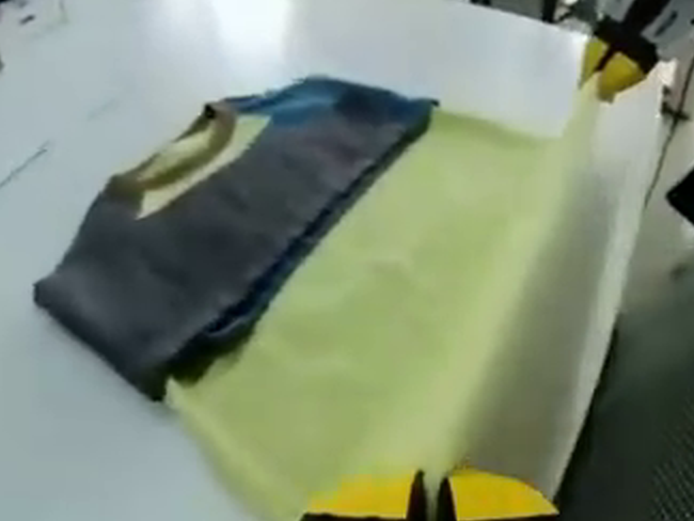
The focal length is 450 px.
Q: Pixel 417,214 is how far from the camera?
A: The depth is 30.2 centimeters.
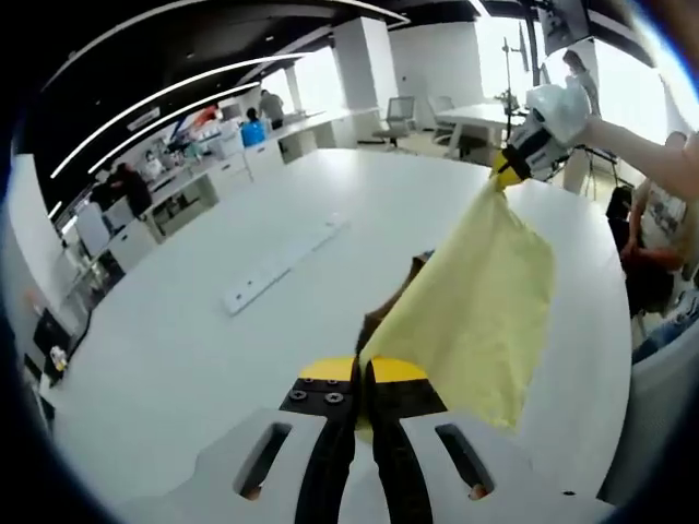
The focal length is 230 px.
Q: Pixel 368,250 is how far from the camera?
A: The depth is 38.2 centimeters.
